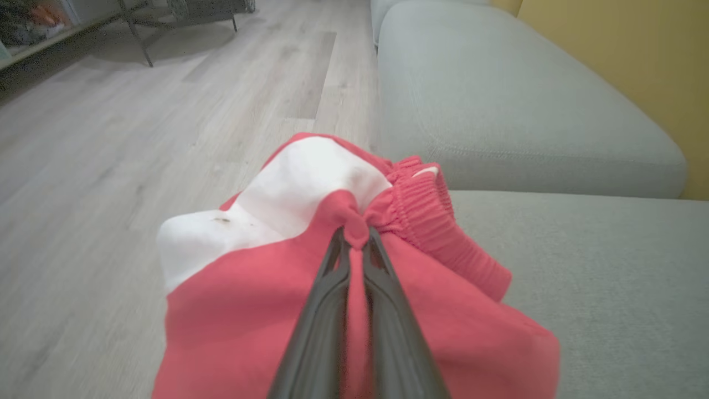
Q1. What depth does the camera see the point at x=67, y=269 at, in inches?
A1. The camera is 26.1 inches from the point at x=67, y=269.

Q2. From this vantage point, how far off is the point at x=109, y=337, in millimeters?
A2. I'd say 566 millimeters.

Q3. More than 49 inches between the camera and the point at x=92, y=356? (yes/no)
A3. no

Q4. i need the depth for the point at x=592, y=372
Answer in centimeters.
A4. About 19.3 centimeters from the camera.

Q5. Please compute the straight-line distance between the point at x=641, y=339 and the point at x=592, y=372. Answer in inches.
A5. Around 2.4 inches.

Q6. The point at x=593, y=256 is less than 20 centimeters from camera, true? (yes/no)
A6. no

